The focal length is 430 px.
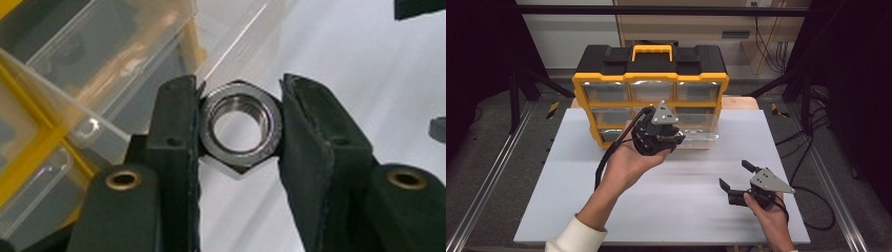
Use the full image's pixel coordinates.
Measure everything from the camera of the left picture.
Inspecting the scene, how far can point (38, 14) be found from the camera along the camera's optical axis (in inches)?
8.52

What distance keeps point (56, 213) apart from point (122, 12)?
0.166 metres

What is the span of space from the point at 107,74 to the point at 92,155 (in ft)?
0.265

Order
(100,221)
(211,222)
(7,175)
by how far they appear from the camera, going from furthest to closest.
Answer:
(211,222)
(7,175)
(100,221)

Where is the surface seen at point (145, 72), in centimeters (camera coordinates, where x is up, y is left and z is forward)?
(3.7, 5.3, 29.1)

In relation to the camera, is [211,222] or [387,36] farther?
[387,36]

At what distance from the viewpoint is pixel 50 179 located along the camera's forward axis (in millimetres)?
261

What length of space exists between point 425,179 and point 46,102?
0.185 meters

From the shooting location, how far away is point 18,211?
0.824 ft

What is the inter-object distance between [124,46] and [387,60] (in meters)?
0.258

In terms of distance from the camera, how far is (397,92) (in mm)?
381

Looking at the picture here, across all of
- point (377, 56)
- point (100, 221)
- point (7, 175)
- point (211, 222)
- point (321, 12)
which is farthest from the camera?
point (321, 12)

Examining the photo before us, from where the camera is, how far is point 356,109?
0.376 metres

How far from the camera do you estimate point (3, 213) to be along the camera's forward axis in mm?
243

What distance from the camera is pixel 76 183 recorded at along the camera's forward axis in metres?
0.310

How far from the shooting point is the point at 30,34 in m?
0.216

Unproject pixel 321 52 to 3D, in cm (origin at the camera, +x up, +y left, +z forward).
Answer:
(7.0, -9.3, 40.8)

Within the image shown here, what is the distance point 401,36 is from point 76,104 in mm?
339

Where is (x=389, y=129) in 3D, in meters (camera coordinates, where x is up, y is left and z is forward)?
(-0.002, -0.137, 0.365)

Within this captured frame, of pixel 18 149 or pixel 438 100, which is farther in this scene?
pixel 438 100

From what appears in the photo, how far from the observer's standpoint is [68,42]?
199 millimetres

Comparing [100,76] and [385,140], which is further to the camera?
[385,140]

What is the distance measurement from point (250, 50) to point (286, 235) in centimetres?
18.4
